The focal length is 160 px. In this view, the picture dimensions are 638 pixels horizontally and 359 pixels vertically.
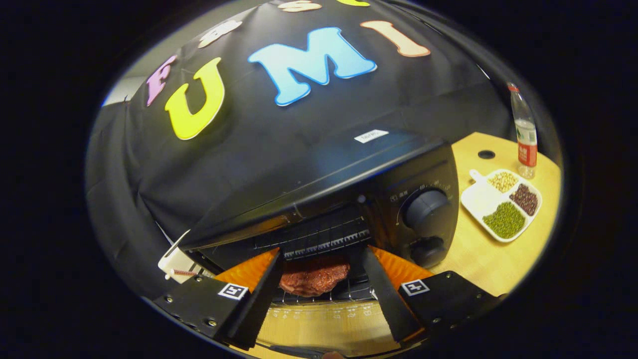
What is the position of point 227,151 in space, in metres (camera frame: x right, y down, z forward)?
(-0.308, -0.119, 0.459)

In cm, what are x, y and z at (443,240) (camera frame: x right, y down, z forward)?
(12.3, 6.5, 11.5)

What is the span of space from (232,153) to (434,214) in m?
0.54

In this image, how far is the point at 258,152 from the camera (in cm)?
46.0

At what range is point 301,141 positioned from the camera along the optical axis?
435 mm

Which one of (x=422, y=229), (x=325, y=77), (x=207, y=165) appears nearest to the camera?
(x=422, y=229)

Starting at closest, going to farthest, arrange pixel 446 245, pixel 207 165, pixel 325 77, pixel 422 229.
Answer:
pixel 422 229 → pixel 446 245 → pixel 325 77 → pixel 207 165

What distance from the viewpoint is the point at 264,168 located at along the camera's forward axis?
47.8 centimetres

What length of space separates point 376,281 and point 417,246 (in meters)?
0.06

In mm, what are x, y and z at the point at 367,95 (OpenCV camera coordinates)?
(132, -277, 372)

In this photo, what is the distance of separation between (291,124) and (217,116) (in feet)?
0.90

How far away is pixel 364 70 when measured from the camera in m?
0.34

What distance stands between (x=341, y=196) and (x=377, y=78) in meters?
0.46

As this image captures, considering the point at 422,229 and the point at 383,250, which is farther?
the point at 383,250

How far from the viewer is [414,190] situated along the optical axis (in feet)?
0.31

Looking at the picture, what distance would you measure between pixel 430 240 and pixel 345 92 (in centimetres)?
43.3

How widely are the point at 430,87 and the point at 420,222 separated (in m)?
0.53

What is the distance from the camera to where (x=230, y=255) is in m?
0.20

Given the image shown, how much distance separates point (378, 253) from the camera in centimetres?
12.3

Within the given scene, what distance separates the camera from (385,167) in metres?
0.09

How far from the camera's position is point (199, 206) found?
51.8 centimetres

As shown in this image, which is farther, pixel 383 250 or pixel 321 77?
pixel 321 77

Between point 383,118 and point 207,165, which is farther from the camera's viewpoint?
point 207,165
